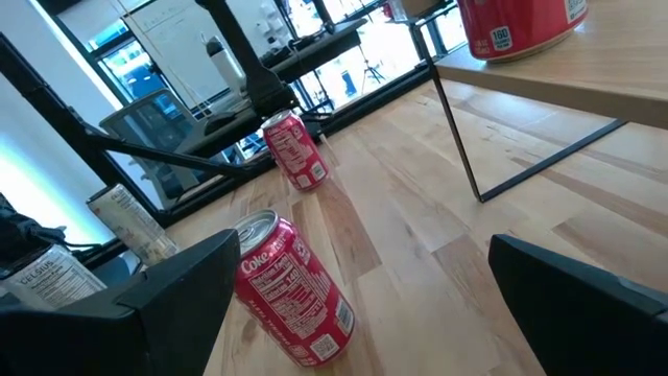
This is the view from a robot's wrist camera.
Q1. What's the range from the camera to the red Coca-Cola can near <290, 144>, in cm? Leave out the unit.
A1. 51.8

Q2. I need to line up with the red Coca-Cola can near <290, 144>. How far sideways, in cm? Leave out the unit. Count left as positive.
A2. 8.8

